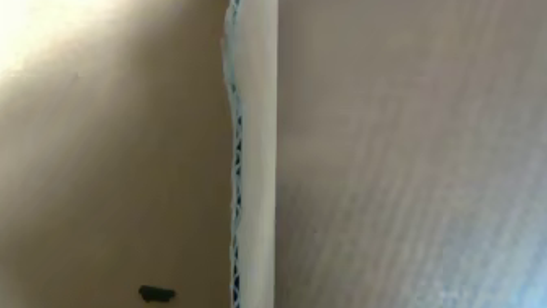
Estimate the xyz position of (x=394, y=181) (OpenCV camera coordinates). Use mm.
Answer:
(41, 9, 184)

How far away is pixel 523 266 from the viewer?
0.169m

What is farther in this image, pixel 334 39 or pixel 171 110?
pixel 334 39

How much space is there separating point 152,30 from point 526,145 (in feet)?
0.428

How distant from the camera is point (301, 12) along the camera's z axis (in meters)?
0.204

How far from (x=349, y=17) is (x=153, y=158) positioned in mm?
89

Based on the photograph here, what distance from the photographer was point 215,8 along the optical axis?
7.17 inches

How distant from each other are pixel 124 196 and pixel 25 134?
0.145 ft

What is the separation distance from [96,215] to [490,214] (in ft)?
0.424

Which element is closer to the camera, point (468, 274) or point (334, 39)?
point (468, 274)

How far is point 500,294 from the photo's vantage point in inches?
6.68

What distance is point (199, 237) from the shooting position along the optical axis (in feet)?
0.553

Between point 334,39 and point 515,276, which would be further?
point 334,39

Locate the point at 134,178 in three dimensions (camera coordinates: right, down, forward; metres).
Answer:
(-0.047, 0.008, 0.175)

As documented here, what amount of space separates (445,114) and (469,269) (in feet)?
0.170

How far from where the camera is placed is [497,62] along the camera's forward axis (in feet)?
0.599

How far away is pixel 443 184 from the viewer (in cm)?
18.0

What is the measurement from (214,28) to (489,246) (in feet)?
0.377

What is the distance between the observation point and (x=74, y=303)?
170mm

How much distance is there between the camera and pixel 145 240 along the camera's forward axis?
0.171m

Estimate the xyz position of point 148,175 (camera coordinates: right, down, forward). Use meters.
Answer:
(-0.042, 0.007, 0.174)
